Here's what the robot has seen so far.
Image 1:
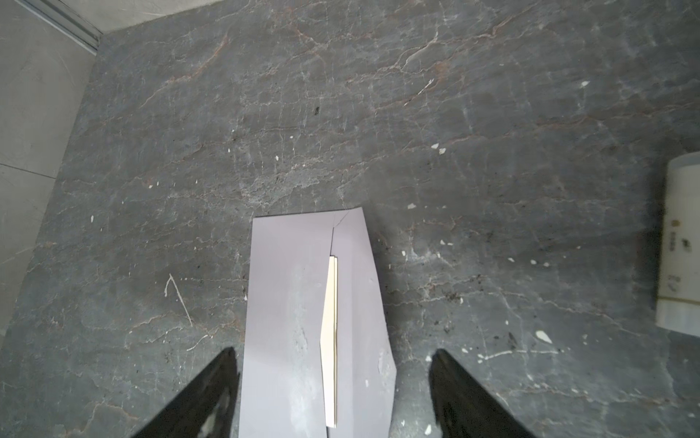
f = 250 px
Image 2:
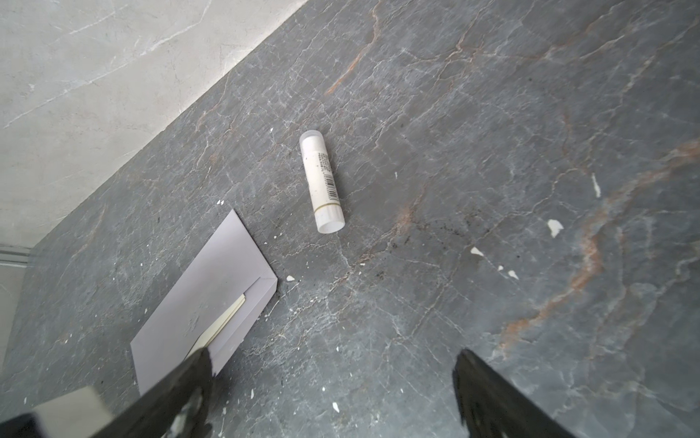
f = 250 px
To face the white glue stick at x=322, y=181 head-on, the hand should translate 0.9 cm to the left and 1.5 cm up.
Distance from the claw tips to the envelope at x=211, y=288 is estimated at 23.2 cm.
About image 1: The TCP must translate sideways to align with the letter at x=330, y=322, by 0.2 cm to the left.
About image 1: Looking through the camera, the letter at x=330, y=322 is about 21.9 cm away.
